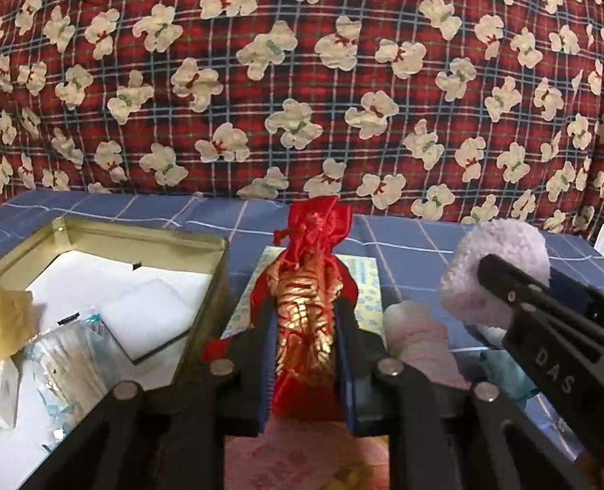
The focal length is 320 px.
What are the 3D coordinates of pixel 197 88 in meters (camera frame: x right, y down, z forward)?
(-0.140, -0.206, 0.366)

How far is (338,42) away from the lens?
1.139 feet

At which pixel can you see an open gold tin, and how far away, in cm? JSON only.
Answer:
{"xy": [118, 235], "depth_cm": 26.1}

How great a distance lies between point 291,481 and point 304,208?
13.0 centimetres

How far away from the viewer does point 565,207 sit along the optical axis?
1.602ft

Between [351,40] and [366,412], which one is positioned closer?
[366,412]

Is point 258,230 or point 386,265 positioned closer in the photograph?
point 386,265

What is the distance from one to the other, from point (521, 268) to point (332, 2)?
37.5cm

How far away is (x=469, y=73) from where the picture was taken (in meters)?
0.374

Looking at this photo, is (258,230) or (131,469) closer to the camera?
(131,469)

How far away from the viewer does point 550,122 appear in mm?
402

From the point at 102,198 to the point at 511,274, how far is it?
1.703 feet

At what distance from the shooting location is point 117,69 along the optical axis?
337 mm

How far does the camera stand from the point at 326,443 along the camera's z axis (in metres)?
0.110

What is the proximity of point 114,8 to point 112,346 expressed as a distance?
437mm

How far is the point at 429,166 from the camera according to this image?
45.5 cm

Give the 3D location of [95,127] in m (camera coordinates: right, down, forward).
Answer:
(-0.313, -0.172, 0.379)

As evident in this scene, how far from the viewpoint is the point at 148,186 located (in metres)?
0.445
